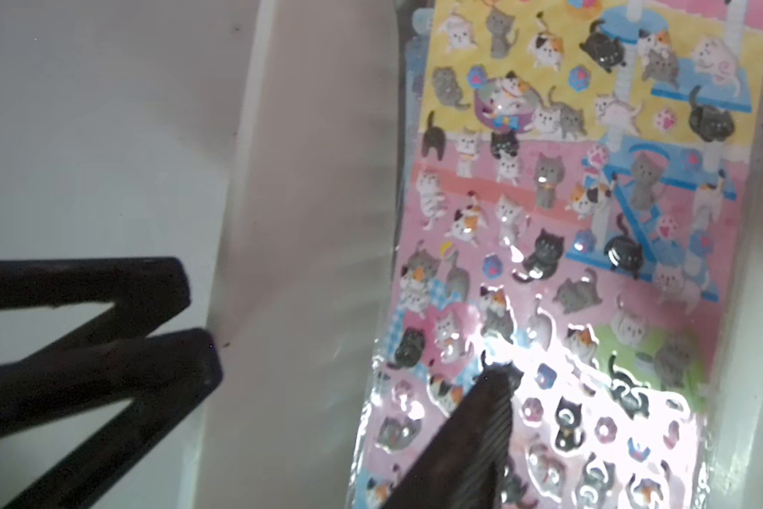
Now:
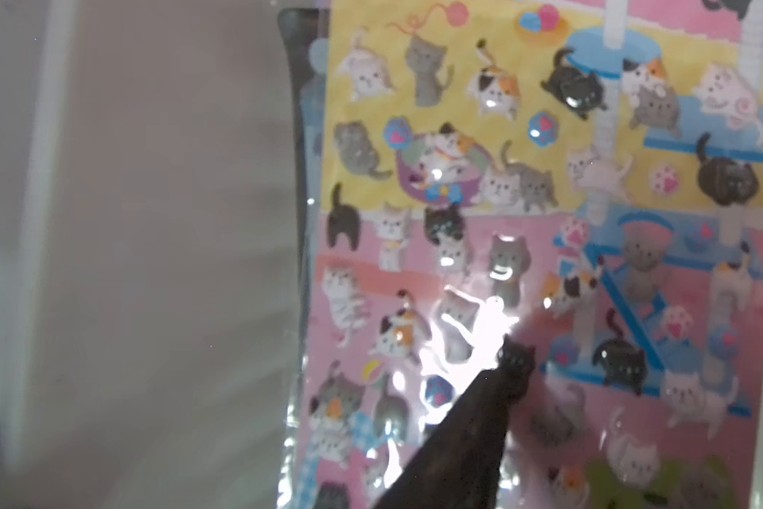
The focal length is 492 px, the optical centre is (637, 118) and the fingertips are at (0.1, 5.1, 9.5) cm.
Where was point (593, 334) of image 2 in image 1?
[606, 231]
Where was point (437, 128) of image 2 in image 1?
[504, 74]
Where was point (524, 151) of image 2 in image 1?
[564, 94]
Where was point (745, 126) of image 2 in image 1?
[726, 82]
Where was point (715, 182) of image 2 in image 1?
[702, 123]
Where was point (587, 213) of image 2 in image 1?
[607, 141]
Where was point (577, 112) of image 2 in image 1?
[604, 66]
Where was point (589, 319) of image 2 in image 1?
[603, 220]
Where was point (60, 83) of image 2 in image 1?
[270, 33]
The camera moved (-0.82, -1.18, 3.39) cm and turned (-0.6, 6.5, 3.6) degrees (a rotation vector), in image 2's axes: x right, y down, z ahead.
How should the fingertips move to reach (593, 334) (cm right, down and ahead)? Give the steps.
Match in image 1: (606, 231)
Lens distortion: small
Without the rotation = (606, 231) rotated by (0.6, -6.5, -3.6) degrees = (557, 231)
Disparity in y = 231 - 334 = -103 px
Pixels from centre = 231 - 118 = 113 px
Depth = (focal length * move down - pixels from centre * move ahead) / disparity = (492 * (-1.18) - 113 * 3.39) / (-103) = (-580.56 - 383.07) / (-103) = -963.63 / (-103) = 9.4 cm
Right of the camera ≈ -0.8 cm
Down from the camera ≈ 3.8 cm
From the fingertips = (right, down, depth) - fingertips = (-0.8, 3.8, 9.4) - (0.1, 5.1, 9.5) = (-0.9, -1.3, -0.1) cm
Between the fingers? maybe
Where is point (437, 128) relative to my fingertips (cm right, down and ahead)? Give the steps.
Match in image 1: (504, 74)
Lens distortion: small, but non-square pixels can throw off triangulation
Estimated depth ≈ 10.1 cm
Right of the camera = (x - centre x) * depth / focal length = (437 - 637) * 10.1 / 492 = -4.1 cm
Down from the camera = (y - centre y) * depth / focal length = (128 - 118) * 10.1 / 492 = 0.2 cm
From the fingertips = (right, down, depth) - fingertips = (-4.1, 0.2, 10.1) - (0.1, 5.1, 9.5) = (-4.2, -4.9, 0.6) cm
Between the fingers? no
